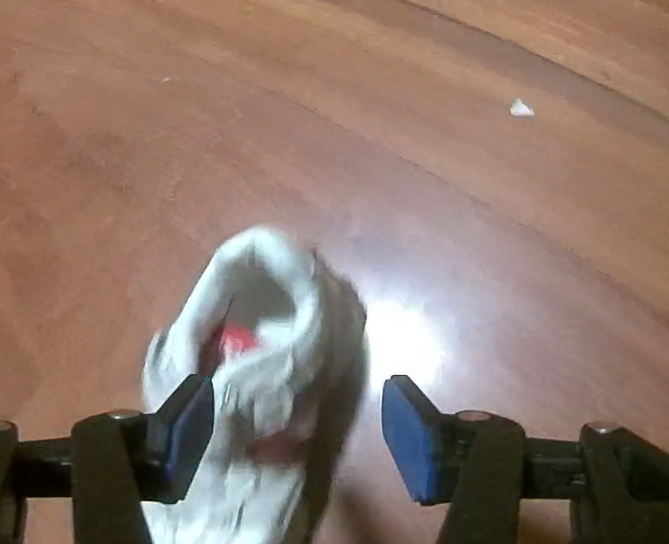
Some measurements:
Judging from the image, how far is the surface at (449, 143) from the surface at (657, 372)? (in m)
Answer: 0.141
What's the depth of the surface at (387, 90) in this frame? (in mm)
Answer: 294
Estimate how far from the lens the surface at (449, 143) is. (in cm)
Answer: 27.4
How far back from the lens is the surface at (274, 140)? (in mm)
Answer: 302
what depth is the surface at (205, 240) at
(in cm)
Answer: 29.3
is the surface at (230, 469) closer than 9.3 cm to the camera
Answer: no
